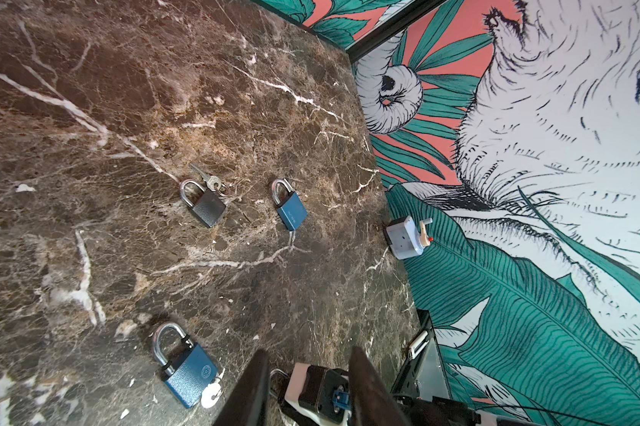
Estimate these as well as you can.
Relative to the black padlock at (207, 207), the gripper is on the right.
Horizontal direction the small key at (207, 180) must be moved in the image to align with the gripper: right.
